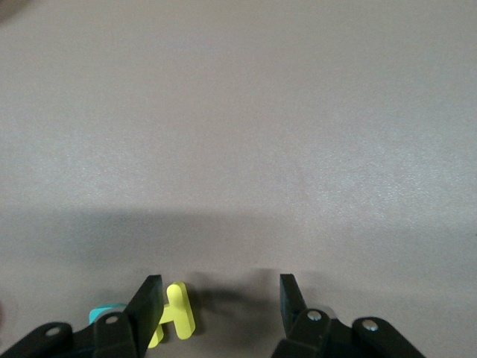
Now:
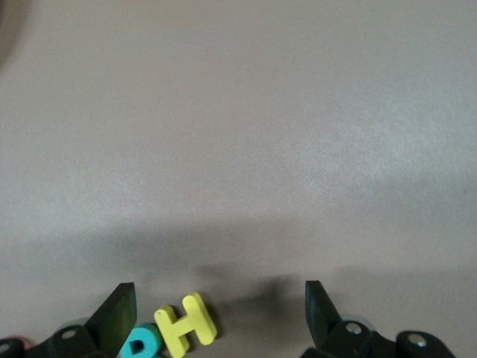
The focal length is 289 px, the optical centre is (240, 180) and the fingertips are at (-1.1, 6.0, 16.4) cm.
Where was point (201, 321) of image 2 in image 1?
[182, 314]
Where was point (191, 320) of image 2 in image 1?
[171, 310]
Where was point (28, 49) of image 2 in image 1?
out of view
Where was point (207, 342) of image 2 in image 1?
[184, 337]
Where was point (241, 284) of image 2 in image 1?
[225, 279]
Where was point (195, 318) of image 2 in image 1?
[176, 309]
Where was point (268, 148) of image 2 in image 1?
[288, 150]
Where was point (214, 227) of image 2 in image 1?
[214, 218]
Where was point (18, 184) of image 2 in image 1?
[17, 131]
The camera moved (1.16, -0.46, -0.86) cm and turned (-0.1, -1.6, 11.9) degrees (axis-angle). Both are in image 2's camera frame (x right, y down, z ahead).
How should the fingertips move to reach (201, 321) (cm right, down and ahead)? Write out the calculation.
Same point in image 1: (182, 314)
Lens distortion: small
Without the rotation = (182, 314) rotated by (0.1, 1.6, -11.9) degrees = (219, 321)
Parallax in x = 219 − 201 = 18 px
Pixels from centre = 219 − 240 = -21 px
Depth = (focal length × move right − pixels from centre × move ahead) / parallax = (289 × 1.16 − (-21) × (-0.86)) / 18 = (335.24 − 18.06) / 18 = 317.18 / 18 = 17.6 cm
Right of the camera = (x − centre x) × depth / focal length = (201 − 240) × 17.6 / 289 = -2.4 cm
Down from the camera = (y − centre y) × depth / focal length = (321 − 180) × 17.6 / 289 = 8.6 cm
From the fingertips = (right, down, depth) − fingertips = (-2.4, 8.6, 17.6) − (-1.1, 6.0, 16.4) = (-1.3, 2.6, 1.2) cm
Would closing now pinch that exact spot? no
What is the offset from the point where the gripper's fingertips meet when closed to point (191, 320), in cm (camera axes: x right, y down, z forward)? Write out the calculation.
Same point in image 1: (171, 310)
Lens distortion: small, but there's too little parallax to triangulate reliably
Depth by eye ≈ 17.7 cm
Right of the camera = (x − centre x) × depth / focal length = (191 − 240) × 17.7 / 289 = -3.0 cm
Down from the camera = (y − centre y) × depth / focal length = (320 − 180) × 17.7 / 289 = 8.6 cm
From the fingertips = (right, down, depth) − fingertips = (-3.0, 8.6, 17.7) − (-1.1, 6.0, 16.4) = (-1.9, 2.6, 1.3) cm
Would closing now pinch that exact spot? no
